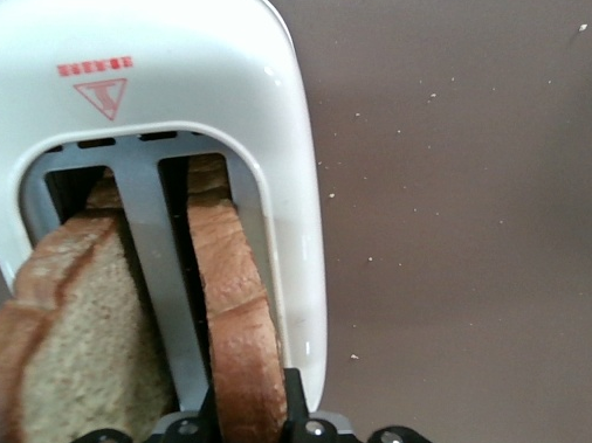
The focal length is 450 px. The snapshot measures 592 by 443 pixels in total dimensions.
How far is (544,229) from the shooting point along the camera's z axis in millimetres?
364

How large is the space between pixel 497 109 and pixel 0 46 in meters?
0.298

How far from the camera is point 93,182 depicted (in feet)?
0.618

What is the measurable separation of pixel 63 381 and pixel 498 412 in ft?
1.440

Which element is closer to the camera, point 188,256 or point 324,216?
point 188,256

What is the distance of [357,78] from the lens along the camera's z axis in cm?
30.8

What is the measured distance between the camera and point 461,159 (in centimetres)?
33.5

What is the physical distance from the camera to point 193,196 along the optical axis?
6.73 inches

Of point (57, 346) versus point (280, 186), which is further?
point (280, 186)

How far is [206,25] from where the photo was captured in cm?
14.0

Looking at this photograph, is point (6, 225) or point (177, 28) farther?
point (6, 225)

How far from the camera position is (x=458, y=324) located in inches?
15.75

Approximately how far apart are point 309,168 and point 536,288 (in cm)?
30.3

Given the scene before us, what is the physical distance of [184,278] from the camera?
18.5 cm

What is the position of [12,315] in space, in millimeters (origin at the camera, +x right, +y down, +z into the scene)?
(-79, 26, 124)

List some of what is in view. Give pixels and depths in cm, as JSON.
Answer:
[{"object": "bread slice", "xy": [235, 333], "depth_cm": 12.5}]

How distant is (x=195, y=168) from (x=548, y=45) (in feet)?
0.866

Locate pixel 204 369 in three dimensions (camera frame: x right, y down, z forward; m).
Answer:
(-0.042, 0.067, 0.205)
